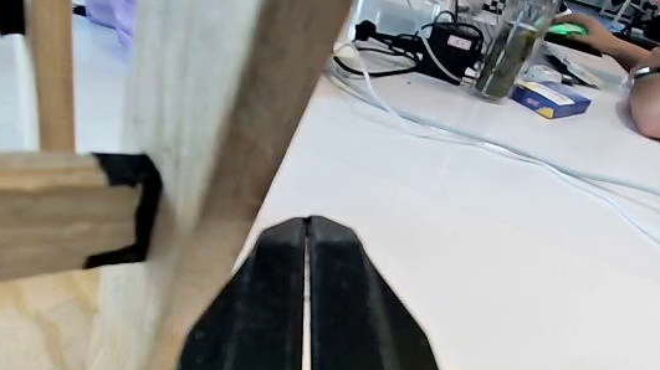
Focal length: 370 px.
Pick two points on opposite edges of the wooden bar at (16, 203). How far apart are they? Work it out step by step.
Actual span ≈ 2.7 cm
Opposite edges: (16, 154), (16, 277)
Span in the image = 277 − 154 = 123 px
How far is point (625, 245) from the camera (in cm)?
33.8
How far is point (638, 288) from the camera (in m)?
0.29
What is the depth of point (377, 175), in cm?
35.7
